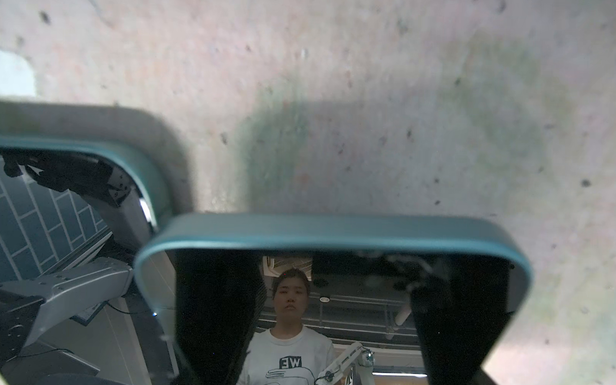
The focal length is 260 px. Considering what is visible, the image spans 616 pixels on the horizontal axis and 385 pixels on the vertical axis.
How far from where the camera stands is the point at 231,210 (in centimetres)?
7.6

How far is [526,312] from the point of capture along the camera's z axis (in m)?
0.084

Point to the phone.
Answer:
[334, 304]

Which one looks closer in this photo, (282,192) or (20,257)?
(282,192)

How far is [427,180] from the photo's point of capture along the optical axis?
0.225 ft

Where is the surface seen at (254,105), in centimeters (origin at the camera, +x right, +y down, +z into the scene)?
(-1.3, -2.0, 6.4)

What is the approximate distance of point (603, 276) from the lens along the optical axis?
7.7 cm

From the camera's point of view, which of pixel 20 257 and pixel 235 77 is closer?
pixel 235 77

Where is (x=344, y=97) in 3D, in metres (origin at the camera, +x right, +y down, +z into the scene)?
(0.009, -0.021, 0.062)

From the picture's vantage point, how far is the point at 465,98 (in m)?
0.060

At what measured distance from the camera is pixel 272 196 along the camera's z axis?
0.073 meters

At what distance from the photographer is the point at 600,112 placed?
0.193ft

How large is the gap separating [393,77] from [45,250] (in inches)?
5.04

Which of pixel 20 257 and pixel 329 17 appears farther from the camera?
pixel 20 257

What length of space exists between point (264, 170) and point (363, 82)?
33 mm

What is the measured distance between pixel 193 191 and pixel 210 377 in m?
0.051

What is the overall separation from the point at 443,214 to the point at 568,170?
3.4cm

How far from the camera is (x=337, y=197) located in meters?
0.072
